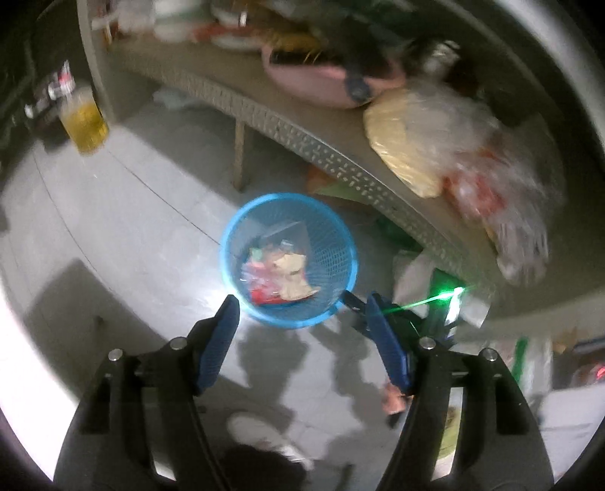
- foreground pick, point (x=164, y=342) vs the floor at (x=125, y=212): Point (x=164, y=342).
- further back: point (x=132, y=184) or point (x=115, y=276): Point (x=132, y=184).
- farther from lens, the basket at (x=289, y=261) or point (x=408, y=85): The basket at (x=289, y=261).
- greater camera distance (point (x=222, y=136), point (x=127, y=311)): Point (x=222, y=136).
- point (x=430, y=203) depth (from camera): 13.2 in.
